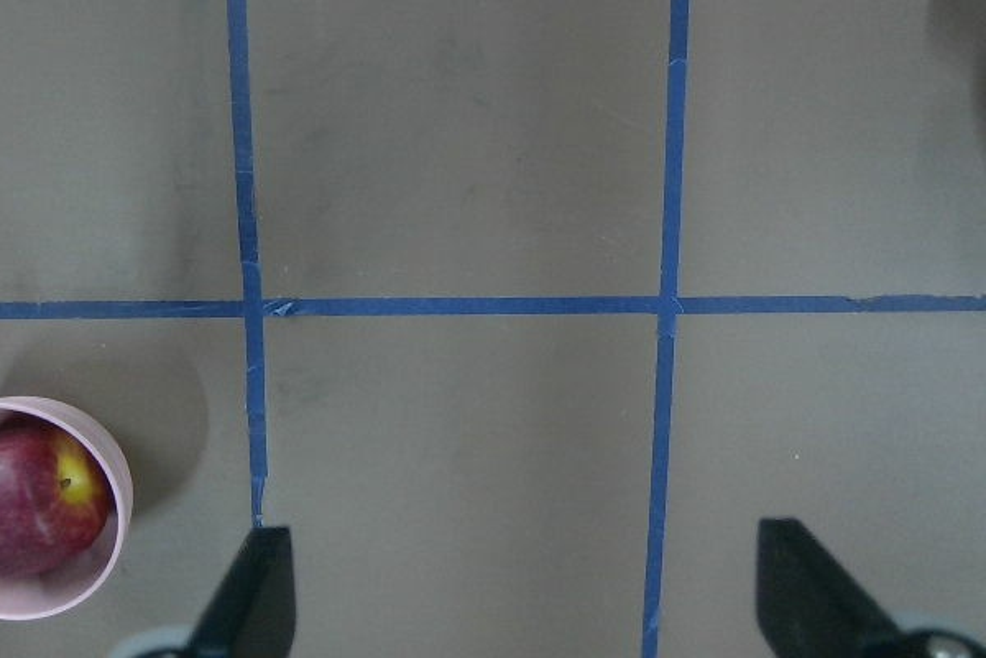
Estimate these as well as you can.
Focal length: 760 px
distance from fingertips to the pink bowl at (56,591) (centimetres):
35.3
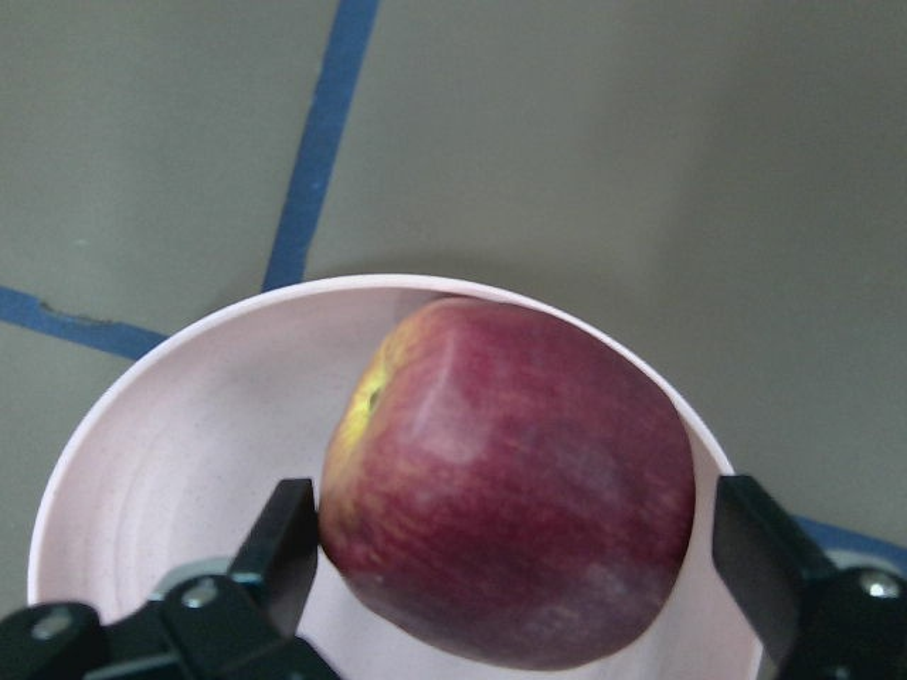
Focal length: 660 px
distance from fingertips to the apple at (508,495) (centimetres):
3.6
